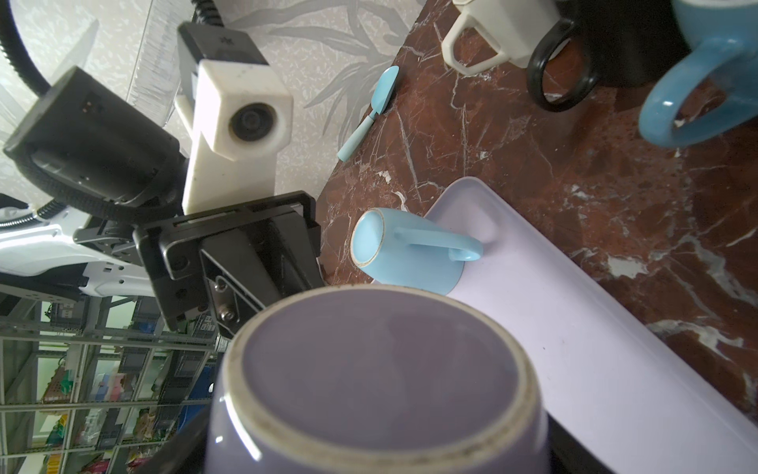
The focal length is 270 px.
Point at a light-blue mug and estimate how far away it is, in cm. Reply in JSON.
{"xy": [406, 252], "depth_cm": 25.2}
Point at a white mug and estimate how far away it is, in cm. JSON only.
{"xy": [511, 23], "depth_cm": 23.8}
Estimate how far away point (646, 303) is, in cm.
17.5
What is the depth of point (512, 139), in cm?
28.8
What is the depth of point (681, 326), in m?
0.161
